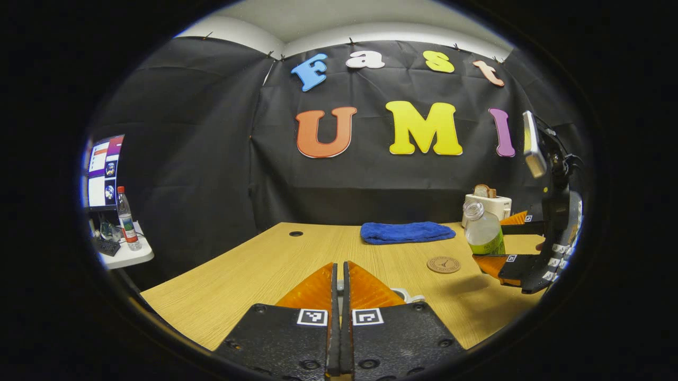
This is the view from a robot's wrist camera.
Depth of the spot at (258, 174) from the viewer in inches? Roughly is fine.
Around 32 in.
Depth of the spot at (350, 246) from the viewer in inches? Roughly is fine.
Around 20 in.
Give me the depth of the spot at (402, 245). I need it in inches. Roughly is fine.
Around 19 in.
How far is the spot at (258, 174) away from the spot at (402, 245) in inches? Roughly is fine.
Around 30 in.
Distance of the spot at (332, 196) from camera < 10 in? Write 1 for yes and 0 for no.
0
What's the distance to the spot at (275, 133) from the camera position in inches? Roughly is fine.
Around 31 in.
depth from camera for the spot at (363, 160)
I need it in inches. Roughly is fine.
Around 28 in.
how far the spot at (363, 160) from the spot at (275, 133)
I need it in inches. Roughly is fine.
Around 19 in.
